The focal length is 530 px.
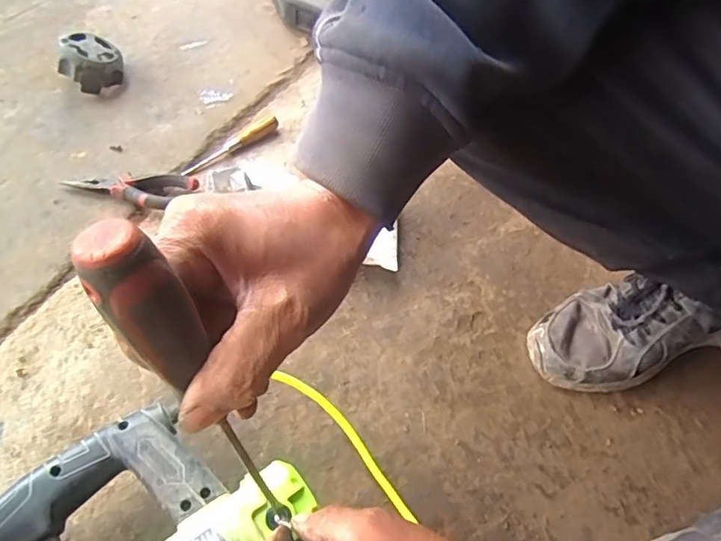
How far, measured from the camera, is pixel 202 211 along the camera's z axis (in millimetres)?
230

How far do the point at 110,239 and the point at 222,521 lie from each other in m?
0.270

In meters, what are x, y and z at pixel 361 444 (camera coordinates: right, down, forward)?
(0.001, 0.162, 0.495)

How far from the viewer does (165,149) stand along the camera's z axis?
0.702 meters

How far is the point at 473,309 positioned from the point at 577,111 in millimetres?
295

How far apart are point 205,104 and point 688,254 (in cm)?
62.8

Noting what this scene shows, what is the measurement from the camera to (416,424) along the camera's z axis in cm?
51.5

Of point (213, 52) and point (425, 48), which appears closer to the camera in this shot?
point (425, 48)

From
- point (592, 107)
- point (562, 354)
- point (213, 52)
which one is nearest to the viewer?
point (592, 107)

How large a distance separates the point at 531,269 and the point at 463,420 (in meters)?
0.212

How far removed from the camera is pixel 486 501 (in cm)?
47.7

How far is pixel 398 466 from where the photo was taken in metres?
0.491

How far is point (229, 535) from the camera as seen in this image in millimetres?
368

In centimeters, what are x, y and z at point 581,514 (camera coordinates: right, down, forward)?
(19.9, 21.9, 47.8)

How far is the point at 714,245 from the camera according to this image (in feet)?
1.453

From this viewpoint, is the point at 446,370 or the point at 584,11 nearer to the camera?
the point at 584,11

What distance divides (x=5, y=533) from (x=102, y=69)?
59.4cm

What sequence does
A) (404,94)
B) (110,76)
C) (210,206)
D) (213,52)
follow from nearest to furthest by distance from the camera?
(210,206) < (404,94) < (110,76) < (213,52)

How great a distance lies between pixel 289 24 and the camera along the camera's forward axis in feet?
2.850

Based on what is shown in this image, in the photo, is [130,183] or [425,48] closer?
[425,48]

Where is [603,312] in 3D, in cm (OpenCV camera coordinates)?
(24.8, 4.3, 54.4)

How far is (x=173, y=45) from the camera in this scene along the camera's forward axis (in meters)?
0.833

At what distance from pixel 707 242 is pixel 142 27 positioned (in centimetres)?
85.0
